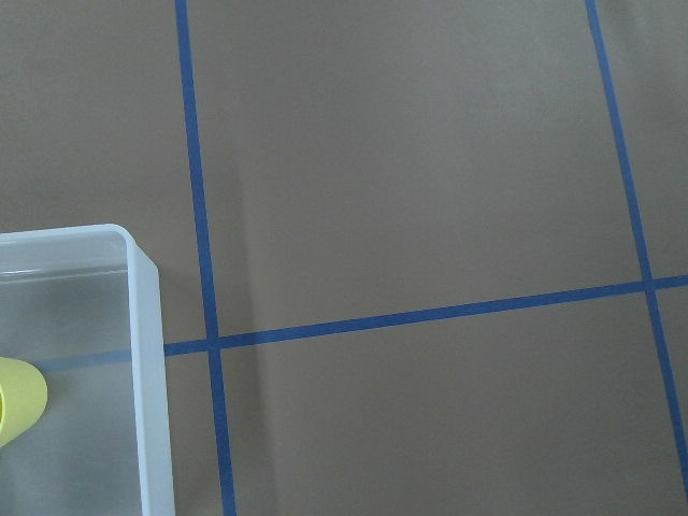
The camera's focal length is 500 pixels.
I need to know: is the point at (381, 60) over 100 cm from the camera? No.
Calculate the distance from the point at (83, 457) to the point at (198, 497). About 9.6 cm apart.
How far off is the point at (209, 83) from whoever took this picture? It's 44.8 cm away.
Guess how far the point at (260, 20) is from the lens. 46.2 cm or so.
Estimate the camera's range to the point at (144, 20). Approximately 44.9 cm.
Let me know the depth of the point at (198, 497). Around 40.2 cm.
Which sits closer to the camera, the point at (83, 457) or the point at (251, 42), in this frame? Closer: the point at (83, 457)
